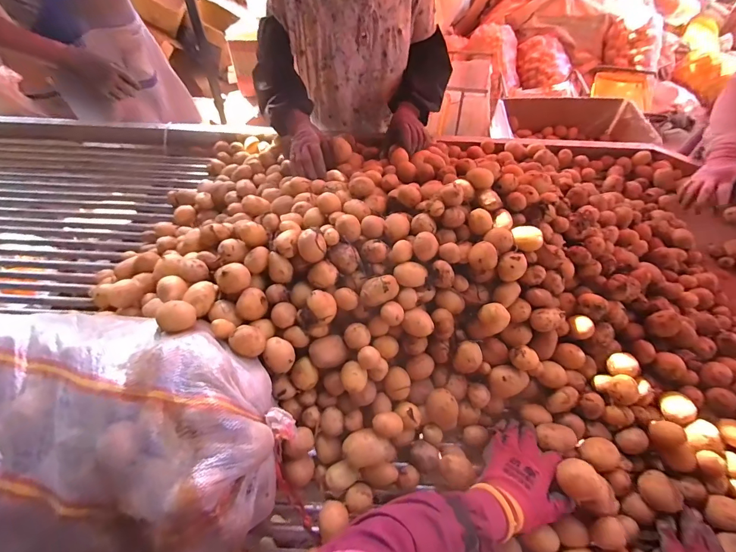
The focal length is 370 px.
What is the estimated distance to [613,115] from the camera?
1136mm

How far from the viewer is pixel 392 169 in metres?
0.77

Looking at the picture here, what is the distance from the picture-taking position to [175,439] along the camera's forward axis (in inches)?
16.68

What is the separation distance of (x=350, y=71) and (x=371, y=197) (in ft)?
1.36

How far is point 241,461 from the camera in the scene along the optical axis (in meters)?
0.43

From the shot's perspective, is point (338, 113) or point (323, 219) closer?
point (323, 219)

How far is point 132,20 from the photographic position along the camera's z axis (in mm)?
1111

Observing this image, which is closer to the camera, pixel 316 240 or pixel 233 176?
pixel 316 240

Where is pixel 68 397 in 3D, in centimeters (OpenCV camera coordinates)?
(-37.3, 15.0, 46.0)

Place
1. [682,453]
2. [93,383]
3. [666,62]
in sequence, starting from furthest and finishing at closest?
1. [666,62]
2. [682,453]
3. [93,383]

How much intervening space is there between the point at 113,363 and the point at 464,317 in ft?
1.71

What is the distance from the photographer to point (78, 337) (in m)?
0.53

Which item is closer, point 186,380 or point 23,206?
point 186,380

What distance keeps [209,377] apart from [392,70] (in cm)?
83.5

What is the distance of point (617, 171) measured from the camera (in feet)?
3.10

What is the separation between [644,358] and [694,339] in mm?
98

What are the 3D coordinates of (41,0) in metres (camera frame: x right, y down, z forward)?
(-0.836, -0.705, 0.947)

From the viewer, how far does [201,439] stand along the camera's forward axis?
42.7 centimetres

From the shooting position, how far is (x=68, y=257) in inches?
32.69

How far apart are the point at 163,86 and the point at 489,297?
4.382ft

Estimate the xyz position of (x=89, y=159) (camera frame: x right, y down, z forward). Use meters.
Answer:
(-0.754, -0.317, 1.001)

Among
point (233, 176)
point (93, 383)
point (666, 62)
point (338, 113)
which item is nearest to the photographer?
point (93, 383)

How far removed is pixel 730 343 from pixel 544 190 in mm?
412
